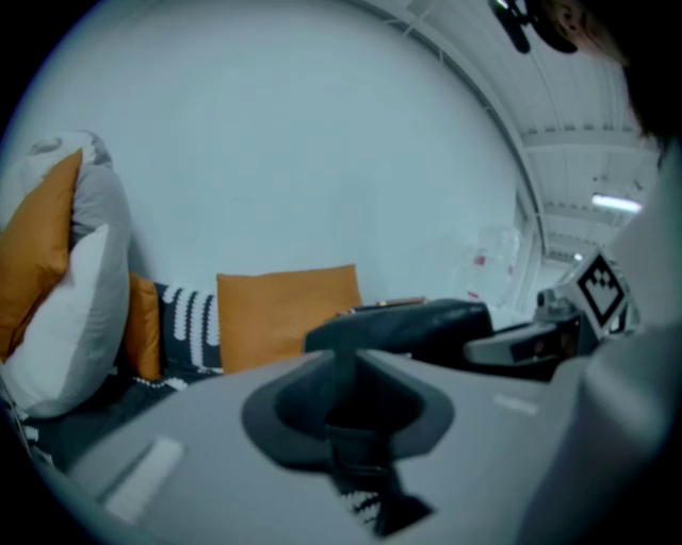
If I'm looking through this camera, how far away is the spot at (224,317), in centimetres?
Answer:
around 40.9 centimetres
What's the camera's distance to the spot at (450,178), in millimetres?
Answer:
around 791 millimetres
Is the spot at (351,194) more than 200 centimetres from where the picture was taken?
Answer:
nope
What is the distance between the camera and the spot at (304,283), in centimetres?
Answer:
around 53.2 centimetres
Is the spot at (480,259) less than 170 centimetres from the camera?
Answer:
yep
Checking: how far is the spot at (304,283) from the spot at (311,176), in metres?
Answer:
around 0.398 metres
